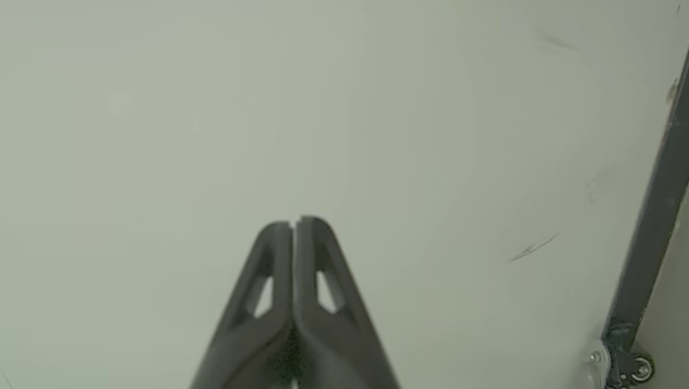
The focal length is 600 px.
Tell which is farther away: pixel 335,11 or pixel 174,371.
Pixel 174,371.

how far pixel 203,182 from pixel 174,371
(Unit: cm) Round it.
27 cm.

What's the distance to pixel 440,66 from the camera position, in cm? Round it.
61 cm.

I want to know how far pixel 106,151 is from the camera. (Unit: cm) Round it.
58 cm.

